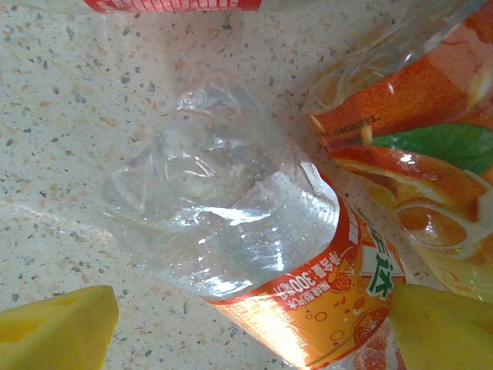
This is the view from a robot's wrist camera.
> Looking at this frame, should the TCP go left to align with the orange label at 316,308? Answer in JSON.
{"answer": false}
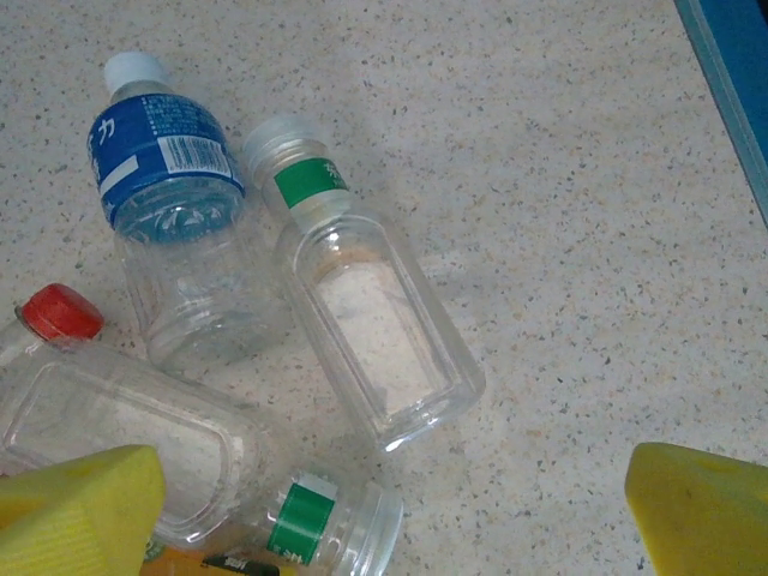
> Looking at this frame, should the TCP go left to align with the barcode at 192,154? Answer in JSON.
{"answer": true}
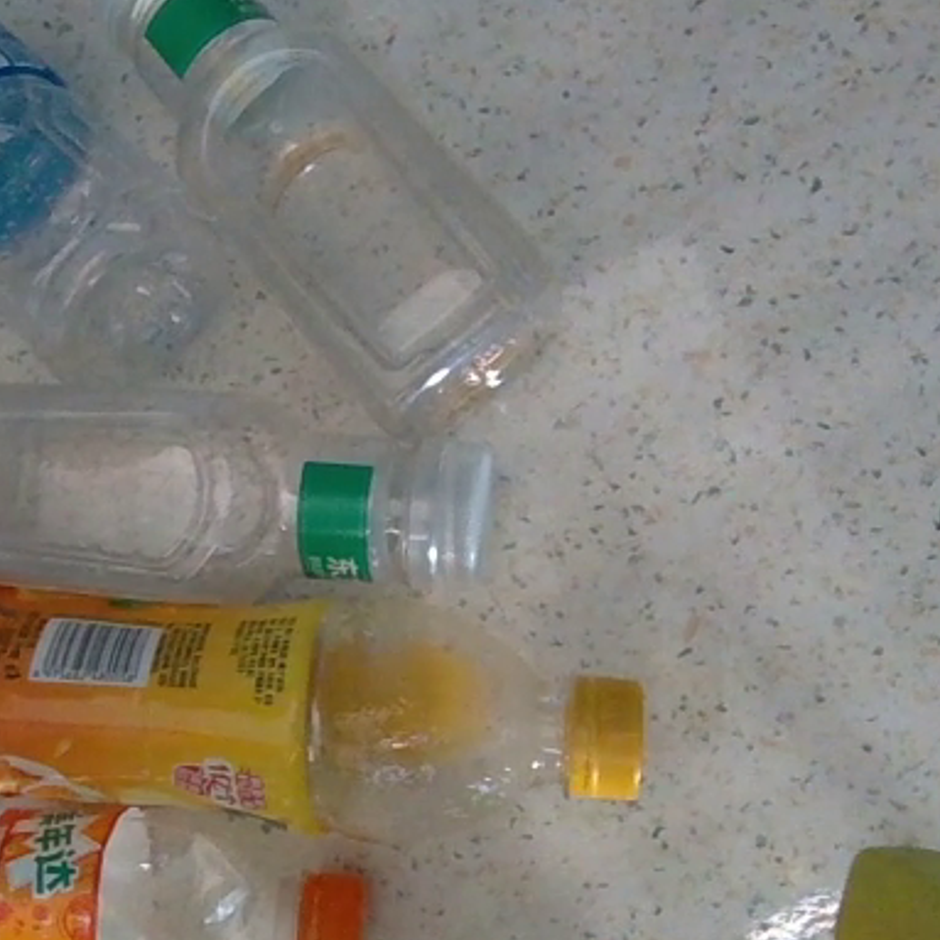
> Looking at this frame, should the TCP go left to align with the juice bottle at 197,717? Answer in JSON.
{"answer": true}
